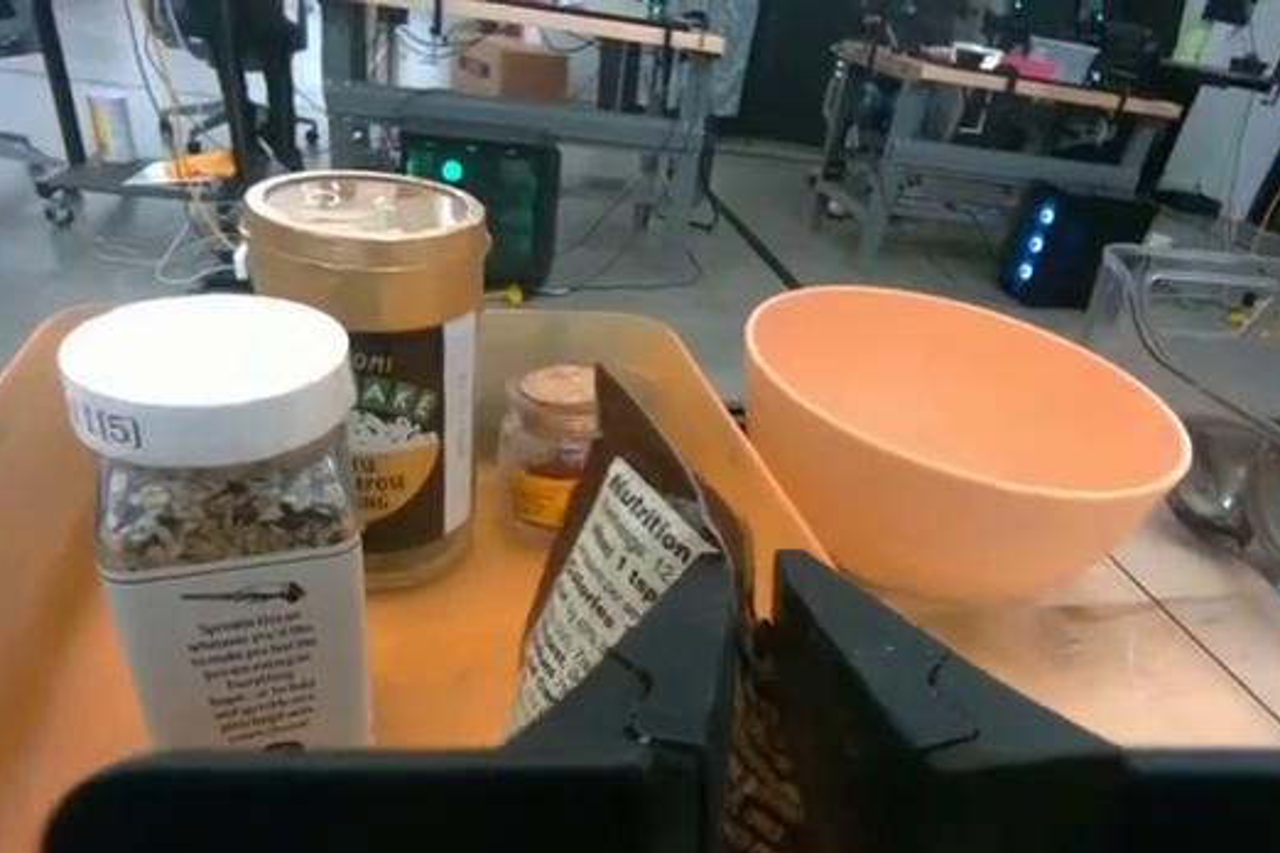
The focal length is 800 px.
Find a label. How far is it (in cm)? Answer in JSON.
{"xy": [243, 633], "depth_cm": 14.6}
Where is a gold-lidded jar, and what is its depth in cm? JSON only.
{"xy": [369, 241], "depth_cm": 19.1}
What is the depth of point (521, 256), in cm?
268.7
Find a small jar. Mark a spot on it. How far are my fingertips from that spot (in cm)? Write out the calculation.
Where the fingertips would meet: at (760, 587), depth ≈ 11.0 cm
Small jar: at (552, 420), depth ≈ 25.4 cm
Ahead = object depth - fingertip depth = 25.4 - 11.0 = 14.4 cm
Right of the fingertips ≈ -5.3 cm
Down from the fingertips ≈ -2.8 cm
Distance = sqrt(ahead^2 + right^2 + down^2) = sqrt(14.4^2 + (-5.3)^2 + (-2.8)^2) = 15.6 cm
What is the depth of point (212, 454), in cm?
12.9
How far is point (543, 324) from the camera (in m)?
0.276
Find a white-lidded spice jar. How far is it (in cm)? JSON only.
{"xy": [204, 378], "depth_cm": 13.1}
